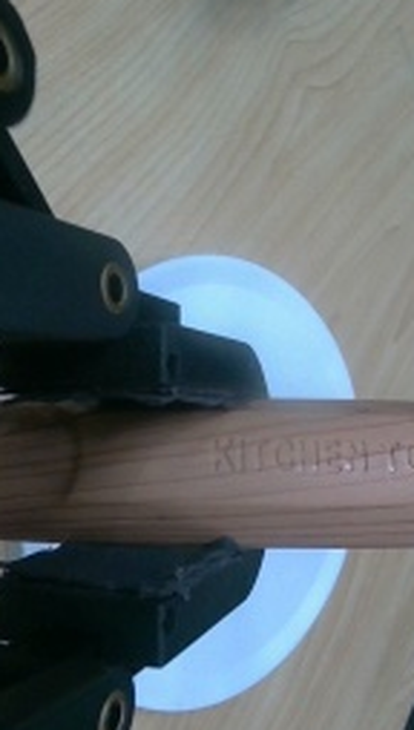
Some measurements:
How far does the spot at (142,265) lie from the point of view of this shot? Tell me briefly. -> Close to 27.8 cm.
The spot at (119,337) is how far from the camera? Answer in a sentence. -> The camera is 7.7 cm from the spot at (119,337).
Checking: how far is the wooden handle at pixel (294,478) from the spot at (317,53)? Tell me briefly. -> ~34.0 cm
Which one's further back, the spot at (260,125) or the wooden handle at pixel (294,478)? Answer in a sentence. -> It's the spot at (260,125).
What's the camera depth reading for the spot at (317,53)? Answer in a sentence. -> The spot at (317,53) sits about 36.4 cm away.
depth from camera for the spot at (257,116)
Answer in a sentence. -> It's 33.0 cm away.
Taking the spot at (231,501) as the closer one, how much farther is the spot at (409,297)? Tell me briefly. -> by 33.6 cm
